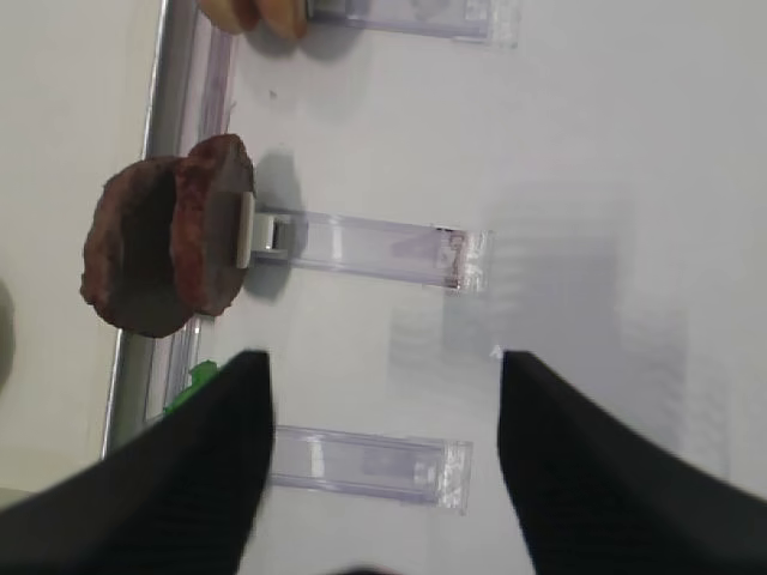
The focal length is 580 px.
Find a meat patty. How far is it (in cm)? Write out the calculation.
Position in the image: (128, 286)
Endpoints: (124, 170), (139, 333)
Apparent size = √((139 − 124)² + (333 − 170)²) = 164 px
True size ≈ 7.7 cm
Depth = focal length × true size ÷ apparent size = 580 × 7.7 ÷ 164 = 27.2 cm
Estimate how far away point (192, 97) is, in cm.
34.8
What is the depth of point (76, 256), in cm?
34.5
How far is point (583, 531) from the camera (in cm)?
7.8
